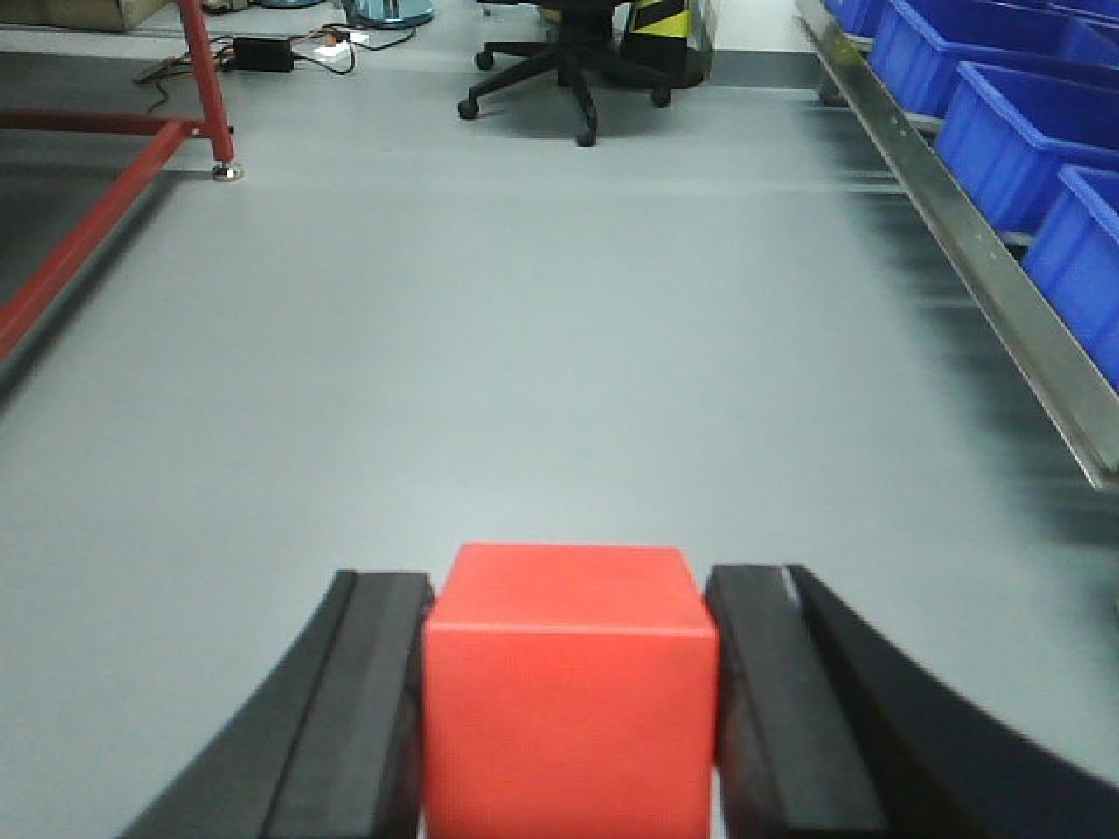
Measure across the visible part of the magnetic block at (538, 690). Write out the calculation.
Actual span ≈ 3.5 cm
Endpoints: (423, 690), (717, 690)
Apparent span = 717 - 423 = 294 px
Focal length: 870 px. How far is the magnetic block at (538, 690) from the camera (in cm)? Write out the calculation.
Depth = focal length · actual span / apparent span = 870 · 3.5 / 294 = 10.4 cm
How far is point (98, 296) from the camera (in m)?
1.908
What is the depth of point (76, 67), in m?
2.930
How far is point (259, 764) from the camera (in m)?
0.083
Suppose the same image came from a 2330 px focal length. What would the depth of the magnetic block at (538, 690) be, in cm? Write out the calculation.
Depth = focal length · actual span / apparent span = 2330 · 3.5 / 294 = 27.7 cm
